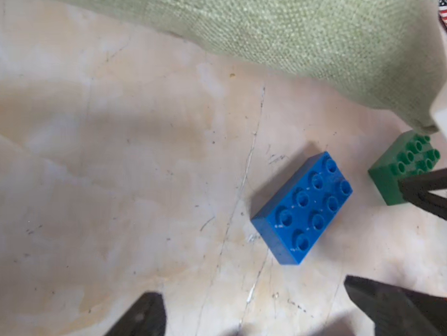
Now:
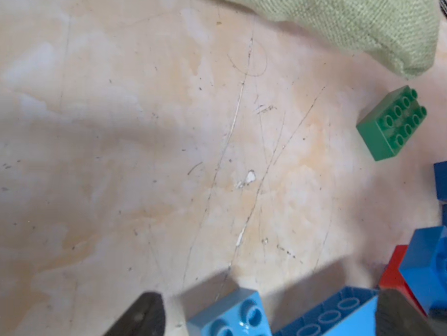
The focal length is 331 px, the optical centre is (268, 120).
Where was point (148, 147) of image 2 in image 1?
[162, 205]
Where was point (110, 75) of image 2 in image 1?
[127, 135]
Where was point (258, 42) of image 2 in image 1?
[270, 91]
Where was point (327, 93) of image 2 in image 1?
[338, 139]
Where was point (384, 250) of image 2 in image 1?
hidden
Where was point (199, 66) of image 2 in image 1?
[212, 120]
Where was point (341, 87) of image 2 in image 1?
[353, 131]
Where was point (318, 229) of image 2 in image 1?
[329, 280]
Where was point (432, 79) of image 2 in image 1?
hidden
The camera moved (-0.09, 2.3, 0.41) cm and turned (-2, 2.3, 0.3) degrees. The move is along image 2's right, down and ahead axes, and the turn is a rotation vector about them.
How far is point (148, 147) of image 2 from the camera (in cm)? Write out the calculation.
In image 1: (162, 205)
Lens distortion: small, but non-square pixels can throw off triangulation
Estimated depth ~ 16.9 cm
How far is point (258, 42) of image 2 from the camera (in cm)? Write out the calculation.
In image 1: (270, 91)
Lens distortion: small, but non-square pixels can throw off triangulation
Estimated depth ~ 22.8 cm
